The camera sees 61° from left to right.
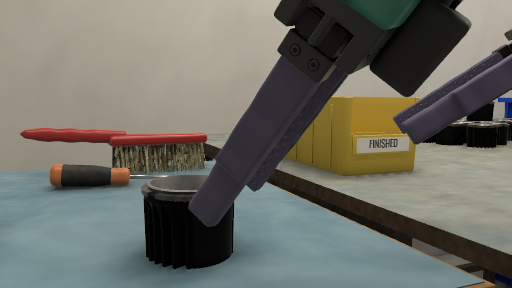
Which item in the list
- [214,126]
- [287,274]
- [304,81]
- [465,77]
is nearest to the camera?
[304,81]

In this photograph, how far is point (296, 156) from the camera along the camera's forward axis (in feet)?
2.685

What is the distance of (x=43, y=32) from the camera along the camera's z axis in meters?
1.542

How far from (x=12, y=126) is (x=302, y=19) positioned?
162.5cm

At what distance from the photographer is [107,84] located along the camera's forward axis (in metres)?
1.645

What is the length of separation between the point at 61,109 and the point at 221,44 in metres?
0.671

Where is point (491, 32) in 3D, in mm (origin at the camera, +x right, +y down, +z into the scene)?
(1303, -617, 2405)

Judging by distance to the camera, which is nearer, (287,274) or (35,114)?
(287,274)

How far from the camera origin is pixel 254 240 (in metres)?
0.381

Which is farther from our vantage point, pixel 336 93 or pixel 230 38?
pixel 336 93

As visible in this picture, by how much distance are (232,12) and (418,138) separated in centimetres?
162.0

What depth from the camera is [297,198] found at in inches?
21.15

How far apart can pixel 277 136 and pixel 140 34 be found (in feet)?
5.269

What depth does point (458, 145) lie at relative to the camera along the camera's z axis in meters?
1.136

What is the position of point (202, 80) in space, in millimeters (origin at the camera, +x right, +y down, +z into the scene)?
(-220, -261, 1789)

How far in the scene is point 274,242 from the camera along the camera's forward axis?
1.234 ft

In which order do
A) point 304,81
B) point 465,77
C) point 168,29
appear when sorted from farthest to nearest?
point 168,29
point 465,77
point 304,81

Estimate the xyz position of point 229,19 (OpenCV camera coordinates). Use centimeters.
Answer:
(-11.0, -51.7, 180.6)

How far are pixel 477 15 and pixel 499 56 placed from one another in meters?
2.309

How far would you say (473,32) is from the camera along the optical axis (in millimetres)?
2352

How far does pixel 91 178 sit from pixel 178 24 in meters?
1.264

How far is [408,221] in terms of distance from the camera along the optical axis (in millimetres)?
459

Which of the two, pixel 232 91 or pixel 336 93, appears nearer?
pixel 232 91
